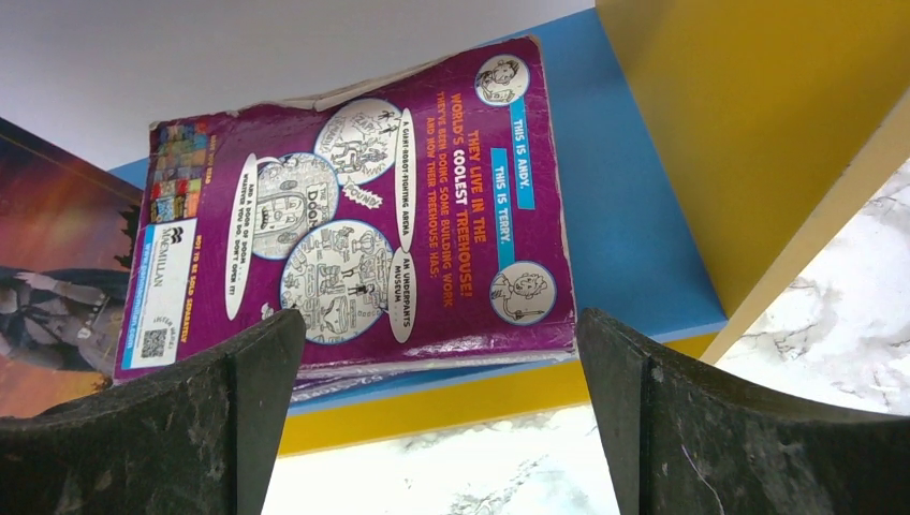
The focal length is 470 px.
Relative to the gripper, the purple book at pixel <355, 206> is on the left.
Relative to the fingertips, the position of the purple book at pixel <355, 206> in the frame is higher.
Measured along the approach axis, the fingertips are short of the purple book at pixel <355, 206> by 60 millimeters.
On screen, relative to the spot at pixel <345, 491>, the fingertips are higher.
